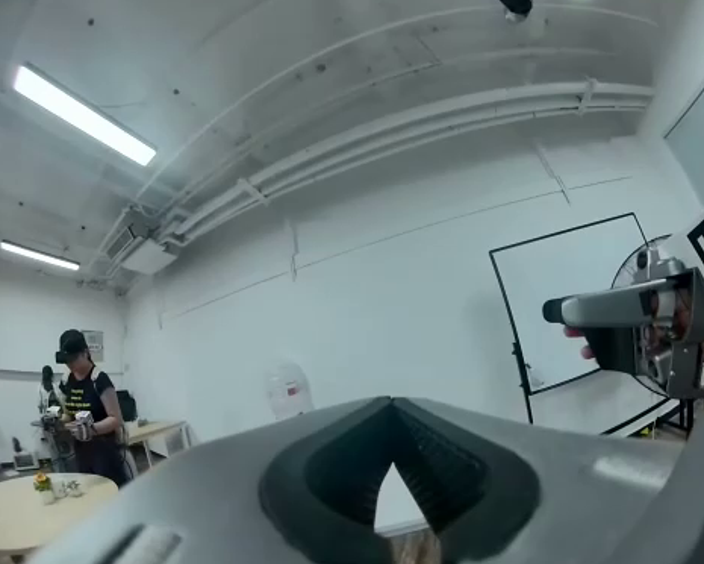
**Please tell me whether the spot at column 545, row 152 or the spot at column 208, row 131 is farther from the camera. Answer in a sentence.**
Of the spot at column 545, row 152 and the spot at column 208, row 131, the more remote from the camera is the spot at column 208, row 131.

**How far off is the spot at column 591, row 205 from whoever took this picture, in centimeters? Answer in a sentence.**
The spot at column 591, row 205 sits 119 cm from the camera.

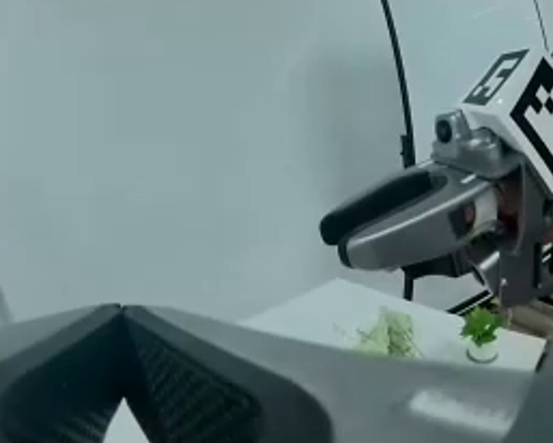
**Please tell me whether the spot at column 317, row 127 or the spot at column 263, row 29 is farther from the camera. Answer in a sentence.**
Of the spot at column 317, row 127 and the spot at column 263, row 29, the more remote from the camera is the spot at column 317, row 127.

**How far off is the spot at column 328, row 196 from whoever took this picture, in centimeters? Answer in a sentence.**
The spot at column 328, row 196 sits 148 cm from the camera.

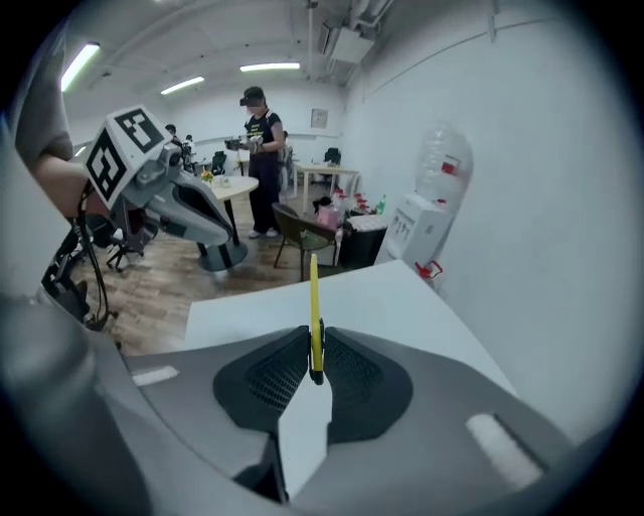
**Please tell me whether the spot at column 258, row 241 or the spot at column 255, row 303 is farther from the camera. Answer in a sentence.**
Of the spot at column 258, row 241 and the spot at column 255, row 303, the more remote from the camera is the spot at column 258, row 241.

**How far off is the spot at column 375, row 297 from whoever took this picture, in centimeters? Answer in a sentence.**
The spot at column 375, row 297 sits 35 cm from the camera.

